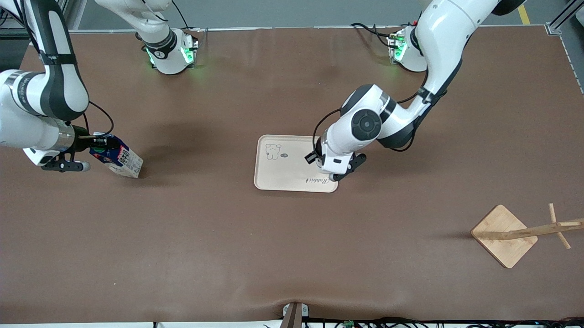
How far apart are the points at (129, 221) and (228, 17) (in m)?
1.952
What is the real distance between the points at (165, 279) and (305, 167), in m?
0.612
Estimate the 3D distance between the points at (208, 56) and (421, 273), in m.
1.190
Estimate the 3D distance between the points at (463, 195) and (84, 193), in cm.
138.0
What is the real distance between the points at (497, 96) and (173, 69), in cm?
133.5
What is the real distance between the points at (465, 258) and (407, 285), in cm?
22.0
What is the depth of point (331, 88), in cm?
124.5
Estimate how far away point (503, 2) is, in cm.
65.3
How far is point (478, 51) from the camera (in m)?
1.303
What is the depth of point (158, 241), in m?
1.041
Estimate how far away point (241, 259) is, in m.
1.016
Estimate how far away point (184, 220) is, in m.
1.064
